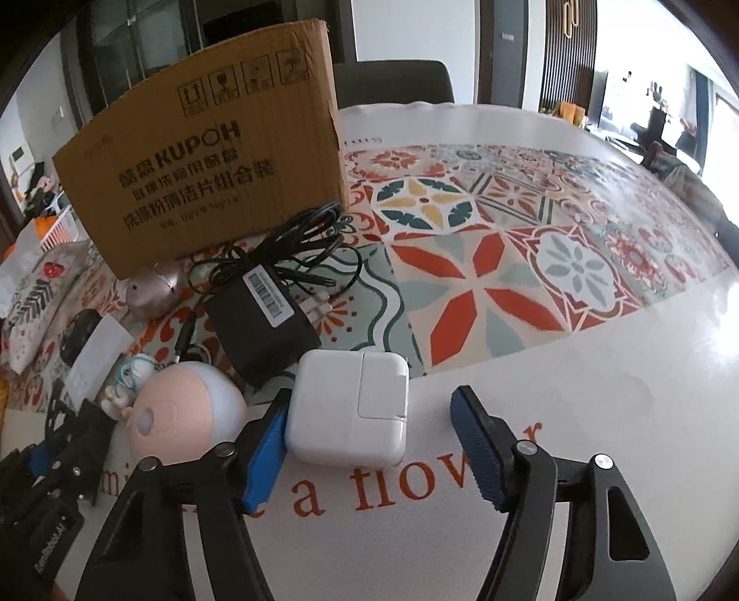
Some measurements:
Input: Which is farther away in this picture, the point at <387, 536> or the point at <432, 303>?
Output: point at <432, 303>
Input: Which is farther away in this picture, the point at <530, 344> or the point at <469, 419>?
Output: point at <530, 344>
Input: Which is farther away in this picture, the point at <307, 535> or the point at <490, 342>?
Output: point at <490, 342>
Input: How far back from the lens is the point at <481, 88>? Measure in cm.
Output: 245.1
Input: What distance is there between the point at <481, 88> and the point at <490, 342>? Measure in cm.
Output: 385.8
